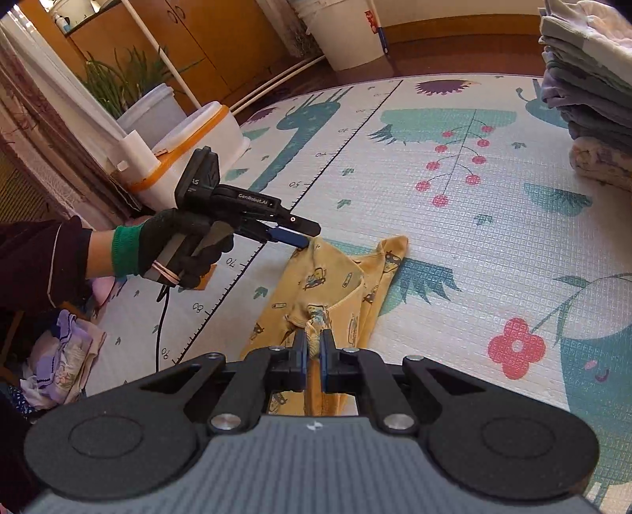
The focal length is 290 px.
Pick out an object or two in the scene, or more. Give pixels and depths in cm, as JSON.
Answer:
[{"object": "play mat", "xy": [454, 245], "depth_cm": 33.2}]

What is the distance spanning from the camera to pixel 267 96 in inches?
50.65

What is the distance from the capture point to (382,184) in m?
0.464

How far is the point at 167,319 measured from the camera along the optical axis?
0.515 m

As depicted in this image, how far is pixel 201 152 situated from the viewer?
0.344 m

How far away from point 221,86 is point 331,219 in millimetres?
1369

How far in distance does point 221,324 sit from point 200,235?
0.155 metres

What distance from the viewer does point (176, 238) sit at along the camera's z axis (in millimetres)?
349

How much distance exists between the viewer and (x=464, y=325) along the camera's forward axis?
26.9 cm

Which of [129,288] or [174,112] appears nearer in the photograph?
[129,288]

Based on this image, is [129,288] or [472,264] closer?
[472,264]

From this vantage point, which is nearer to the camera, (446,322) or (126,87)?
(446,322)

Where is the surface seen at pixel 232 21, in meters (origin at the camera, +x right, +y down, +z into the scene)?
(-0.461, -1.418, 1.216)

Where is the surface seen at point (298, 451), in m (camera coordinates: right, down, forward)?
(-0.003, 0.035, 0.048)

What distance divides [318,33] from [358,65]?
0.790ft

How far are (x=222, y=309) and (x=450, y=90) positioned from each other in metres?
0.710

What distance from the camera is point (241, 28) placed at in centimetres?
127.7

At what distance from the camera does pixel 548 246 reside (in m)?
0.262
